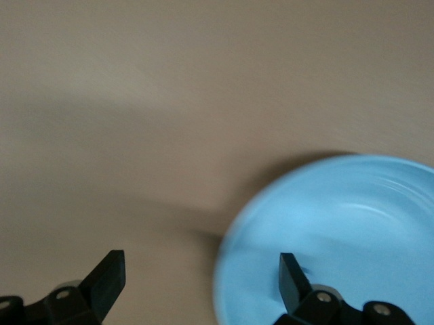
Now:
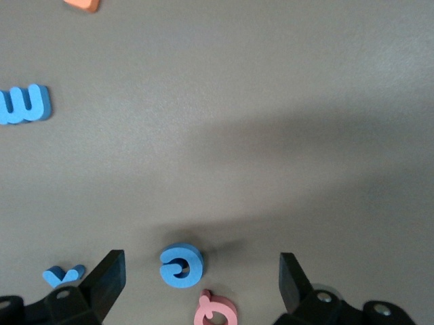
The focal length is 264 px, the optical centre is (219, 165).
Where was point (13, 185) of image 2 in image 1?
out of view
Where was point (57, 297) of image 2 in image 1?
on the gripper
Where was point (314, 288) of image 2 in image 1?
on the gripper
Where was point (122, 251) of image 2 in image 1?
on the gripper
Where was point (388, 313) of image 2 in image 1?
on the gripper
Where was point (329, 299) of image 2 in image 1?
on the gripper
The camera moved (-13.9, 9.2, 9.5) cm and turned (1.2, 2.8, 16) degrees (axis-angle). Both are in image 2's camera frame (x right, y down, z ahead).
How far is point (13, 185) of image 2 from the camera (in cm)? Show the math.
Match in image 1: out of view, so can't triangulate
Estimated depth ≈ 18.2 cm
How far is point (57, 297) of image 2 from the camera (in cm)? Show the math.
Match in image 1: it moves with the camera, so can't triangulate
Estimated depth ≈ 10.2 cm
